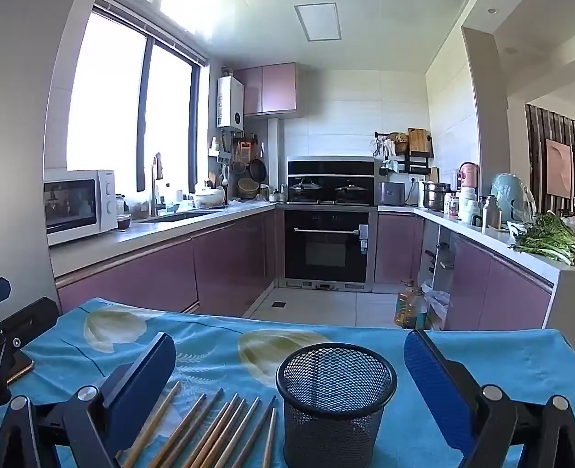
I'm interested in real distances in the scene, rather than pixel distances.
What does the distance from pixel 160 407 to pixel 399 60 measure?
10.077ft

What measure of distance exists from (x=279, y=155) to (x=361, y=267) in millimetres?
1453

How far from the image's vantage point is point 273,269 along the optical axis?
263.3cm

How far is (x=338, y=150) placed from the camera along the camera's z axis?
284.9cm

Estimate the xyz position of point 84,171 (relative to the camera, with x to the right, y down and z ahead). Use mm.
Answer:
(-716, -237, 794)

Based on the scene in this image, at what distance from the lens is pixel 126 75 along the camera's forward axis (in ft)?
4.73

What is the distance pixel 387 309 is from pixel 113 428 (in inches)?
90.37

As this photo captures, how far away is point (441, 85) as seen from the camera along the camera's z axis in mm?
2076

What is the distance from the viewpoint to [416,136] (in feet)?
8.51

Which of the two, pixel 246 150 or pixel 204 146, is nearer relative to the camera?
pixel 204 146

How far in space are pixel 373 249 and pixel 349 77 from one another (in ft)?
6.14

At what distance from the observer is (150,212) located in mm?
1576

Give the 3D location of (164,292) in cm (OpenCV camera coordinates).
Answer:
(-48.2, 22.3, 101.1)

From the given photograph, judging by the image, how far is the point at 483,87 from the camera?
1372mm

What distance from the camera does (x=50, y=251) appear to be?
661 mm

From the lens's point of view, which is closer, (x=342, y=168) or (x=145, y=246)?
(x=145, y=246)

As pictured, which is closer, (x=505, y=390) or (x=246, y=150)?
(x=505, y=390)
